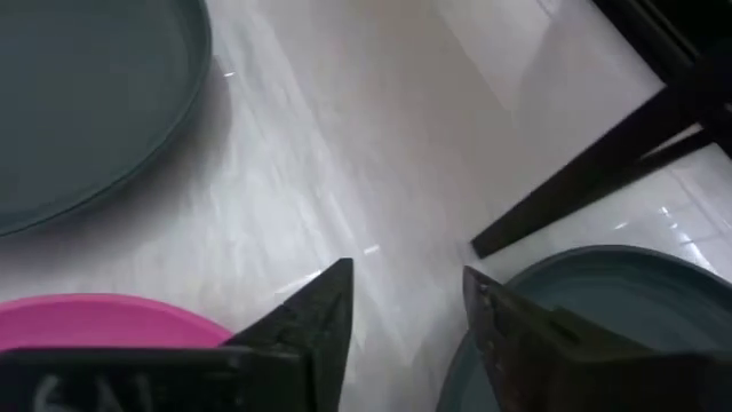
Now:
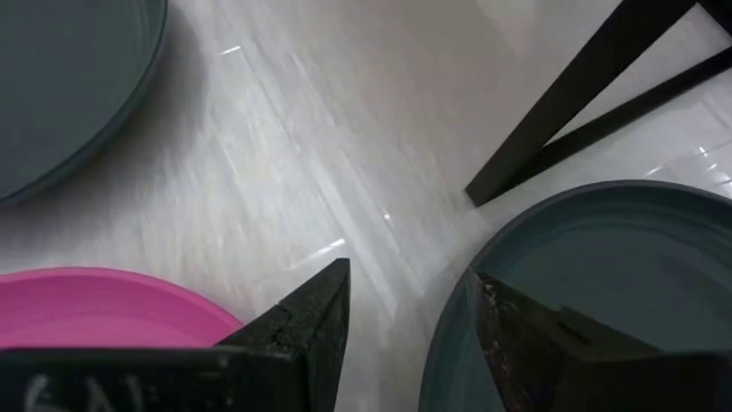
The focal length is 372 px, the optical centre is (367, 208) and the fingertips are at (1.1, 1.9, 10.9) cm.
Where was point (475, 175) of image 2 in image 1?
[483, 230]
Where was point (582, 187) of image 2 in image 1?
[577, 248]
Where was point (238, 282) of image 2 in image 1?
[252, 312]
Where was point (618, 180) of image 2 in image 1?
[607, 244]
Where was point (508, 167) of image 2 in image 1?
[515, 227]
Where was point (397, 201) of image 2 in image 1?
[406, 248]
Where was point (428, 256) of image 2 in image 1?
[434, 302]
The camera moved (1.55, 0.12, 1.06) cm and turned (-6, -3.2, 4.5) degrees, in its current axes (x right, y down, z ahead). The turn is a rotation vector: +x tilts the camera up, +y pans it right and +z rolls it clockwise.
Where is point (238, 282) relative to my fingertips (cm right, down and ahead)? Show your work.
Match in image 1: (252, 312)
Lens distortion: small
Corrected for the turn = (252, 312) rotated by (6, 3.2, -4.5) degrees = (283, 277)
Shift in x = 283 - 238 = 45 px
Pixels from centre = 283 - 367 = -84 px
Depth = (focal length × move right - pixels from centre × move ahead) / shift = (372 × 1.55 - (-84) × 1.06) / 45 = (576.6 - (-89.04)) / 45 = 665.64 / 45 = 14.8 cm
Right of the camera = (x - centre x) × depth / focal length = (238 - 367) × 14.8 / 372 = -5.1 cm
Down from the camera = (y - centre y) × depth / focal length = (282 - 208) × 14.8 / 372 = 2.9 cm
Offset = (right, down, depth) - fingertips = (-5.1, 2.9, 14.8) - (1.1, 1.9, 10.9) = (-6.2, 1.0, 3.9) cm
Between the fingers? no
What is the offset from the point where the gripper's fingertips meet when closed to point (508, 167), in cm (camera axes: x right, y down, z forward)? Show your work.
Match in image 1: (515, 227)
Lens distortion: small
Corrected for the turn = (515, 227) rotated by (6, 3.2, -4.5) degrees = (539, 175)
Shift in x = 539 - 508 = 31 px
Pixels from centre = 539 - 367 = 172 px
Depth = (focal length × move right - pixels from centre × move ahead) / shift = (372 × 1.55 - 172 × 1.06) / 31 = (576.6 - 182.32) / 31 = 394.28 / 31 = 12.7 cm
Right of the camera = (x - centre x) × depth / focal length = (508 - 367) × 12.7 / 372 = 4.8 cm
Down from the camera = (y - centre y) × depth / focal length = (167 - 208) × 12.7 / 372 = -1.4 cm
Offset = (right, down, depth) - fingertips = (4.8, -1.4, 12.7) - (1.1, 1.9, 10.9) = (3.7, -3.3, 1.8) cm
Between the fingers? no
